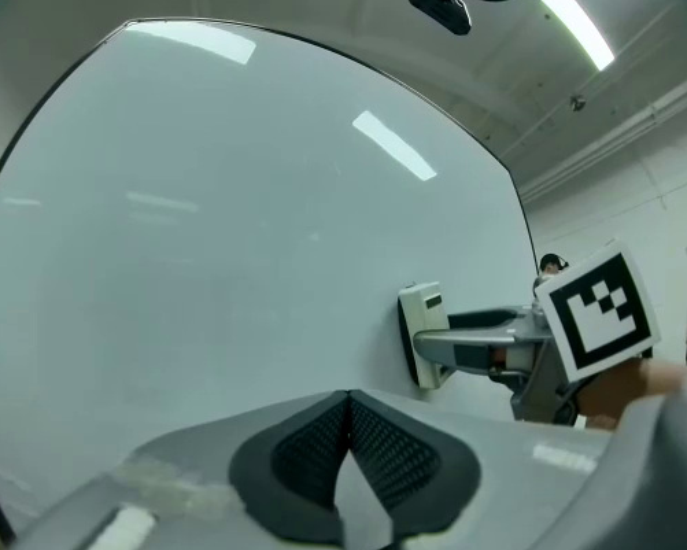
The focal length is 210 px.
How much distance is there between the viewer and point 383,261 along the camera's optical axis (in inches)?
9.75

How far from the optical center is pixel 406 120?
1.245 ft

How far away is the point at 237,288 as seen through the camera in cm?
16.7

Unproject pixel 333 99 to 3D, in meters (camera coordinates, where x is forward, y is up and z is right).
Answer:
(0.291, 0.297, -0.015)

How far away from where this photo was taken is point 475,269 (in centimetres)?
35.1

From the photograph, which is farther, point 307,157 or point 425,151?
point 425,151

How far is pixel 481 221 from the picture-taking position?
1.355 ft

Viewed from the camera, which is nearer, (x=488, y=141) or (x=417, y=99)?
(x=417, y=99)

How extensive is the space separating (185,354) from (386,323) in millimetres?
198

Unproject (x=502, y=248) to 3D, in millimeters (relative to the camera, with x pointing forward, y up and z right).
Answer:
(441, 67, 393)

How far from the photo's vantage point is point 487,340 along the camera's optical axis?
0.15 metres

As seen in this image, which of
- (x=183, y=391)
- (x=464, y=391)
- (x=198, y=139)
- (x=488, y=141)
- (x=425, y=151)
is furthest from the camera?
(x=488, y=141)

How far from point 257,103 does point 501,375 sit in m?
0.42

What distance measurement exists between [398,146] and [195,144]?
31.4 cm

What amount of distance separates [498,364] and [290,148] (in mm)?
316

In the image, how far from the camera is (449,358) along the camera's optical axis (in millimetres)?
170

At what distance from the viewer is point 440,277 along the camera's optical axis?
0.29 metres

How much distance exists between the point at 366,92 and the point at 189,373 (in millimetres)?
525

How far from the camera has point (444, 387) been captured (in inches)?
9.68

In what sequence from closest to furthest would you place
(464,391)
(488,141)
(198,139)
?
(198,139), (464,391), (488,141)

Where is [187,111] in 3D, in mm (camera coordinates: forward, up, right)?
(177, 201, -188)

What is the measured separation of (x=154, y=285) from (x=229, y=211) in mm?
95

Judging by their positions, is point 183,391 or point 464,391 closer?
point 183,391
